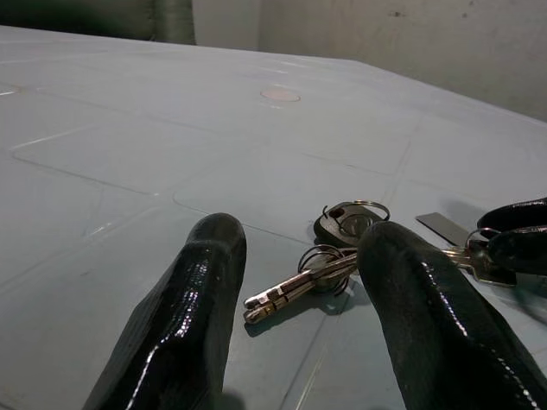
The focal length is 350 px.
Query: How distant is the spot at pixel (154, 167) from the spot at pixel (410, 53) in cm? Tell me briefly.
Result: Close to 85.0 cm.
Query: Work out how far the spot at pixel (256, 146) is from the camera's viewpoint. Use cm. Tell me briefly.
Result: The camera is 26.9 cm from the spot at pixel (256, 146).
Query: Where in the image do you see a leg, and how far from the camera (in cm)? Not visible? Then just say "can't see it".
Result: can't see it
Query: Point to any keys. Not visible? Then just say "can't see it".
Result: (330, 266)
